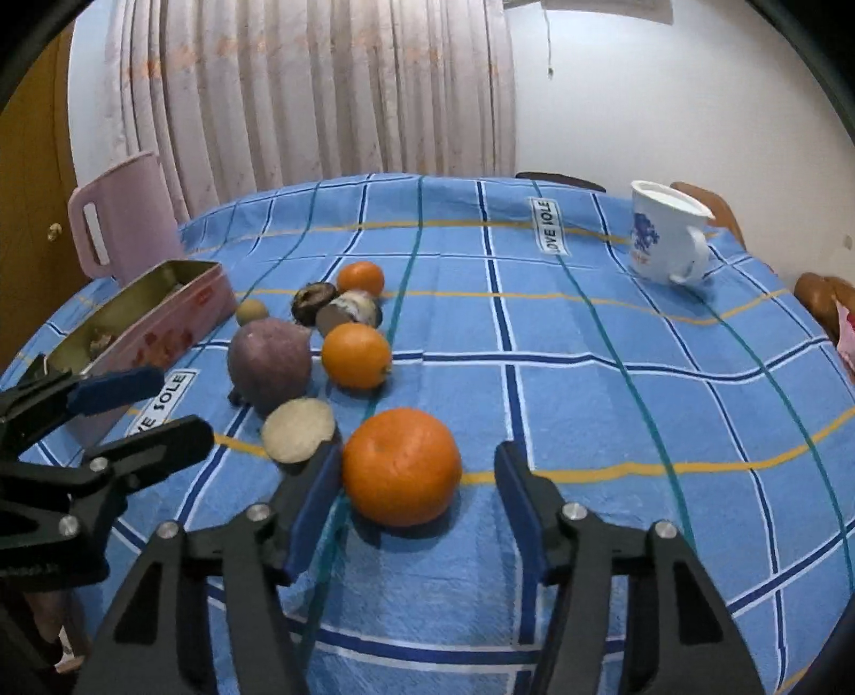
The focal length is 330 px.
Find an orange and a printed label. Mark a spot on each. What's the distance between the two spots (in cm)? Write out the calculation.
Orange: at (402, 471), depth ≈ 10.3 cm
Printed label: at (155, 414), depth ≈ 16.9 cm
Gap across the image ≈ 17.3 cm
Depth gap = 16.9 - 10.3 = 6.6 cm
Distance = √(gap across the image² + depth gap²) = √(17.3² + 6.6²) = 18.5 cm
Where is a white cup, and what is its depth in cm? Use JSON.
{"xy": [669, 249], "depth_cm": 24.2}
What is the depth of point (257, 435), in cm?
15.8
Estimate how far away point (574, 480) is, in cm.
12.4
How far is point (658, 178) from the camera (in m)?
1.512
